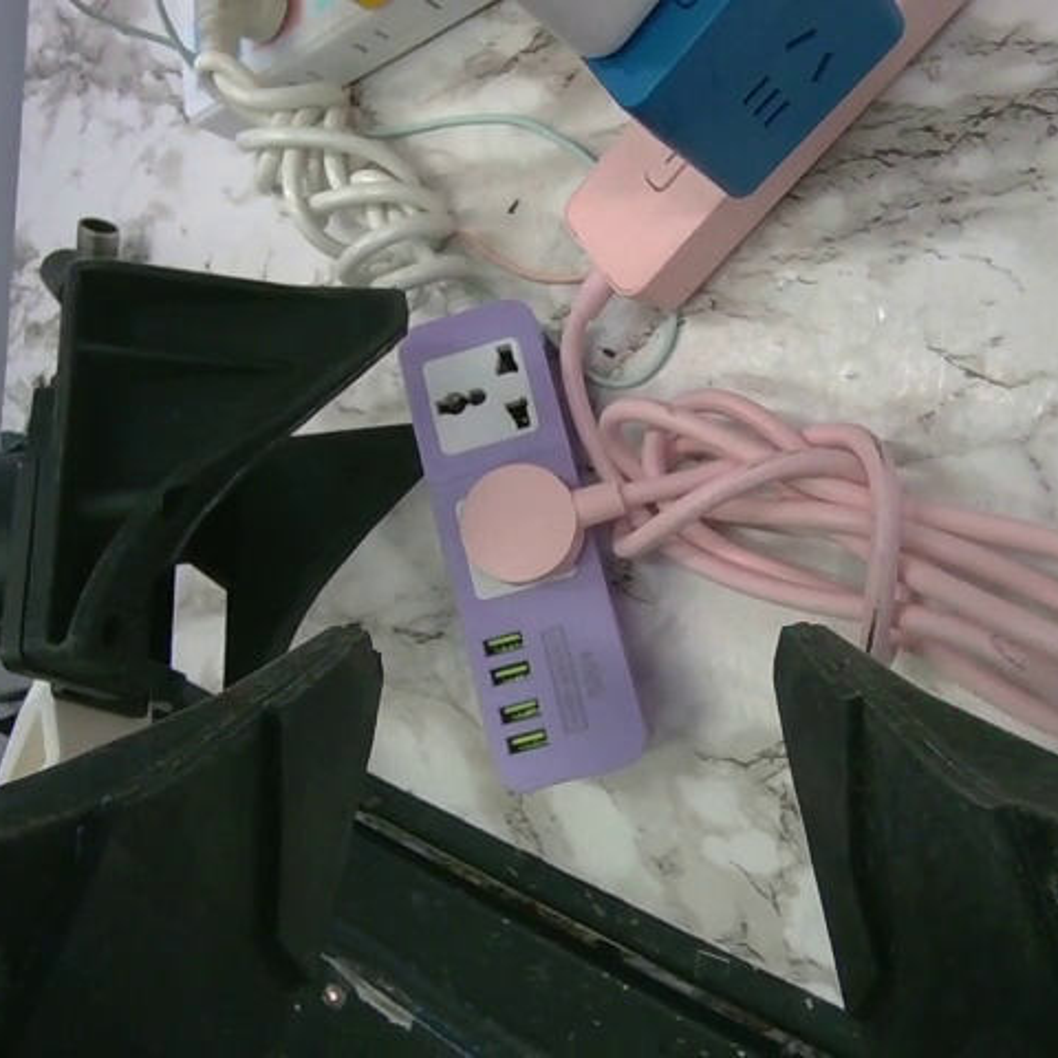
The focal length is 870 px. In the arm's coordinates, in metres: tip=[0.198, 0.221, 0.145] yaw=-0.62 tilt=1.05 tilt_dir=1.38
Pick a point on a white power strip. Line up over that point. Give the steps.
White power strip: at (333, 42)
Going straight down, the gripper lands at: (853, 613)
Gap right in the image ≈ -0.194 m
Gap up in the image ≈ 0.227 m
Image right, in the arm's axes = (cos(yaw), sin(yaw)) = (cos(-0.62), sin(-0.62)) = (0.814, -0.581)
Image up, in the arm's axes = (-sin(yaw), cos(yaw)) = (0.581, 0.814)
Move = gap right × image right + gap up × image up = -0.194 × (0.814, -0.581) + 0.227 × (0.581, 0.814) = (-0.026, 0.297) m
New position = tip + move = (0.198, 0.221) + (-0.026, 0.297) = (0.172, 0.518) m
Length of the move = √((-0.026)² + 0.297²) = 0.298 m
Lined up to begin with (within 0.02 m)? 0.298 ≥ 0.02, so no
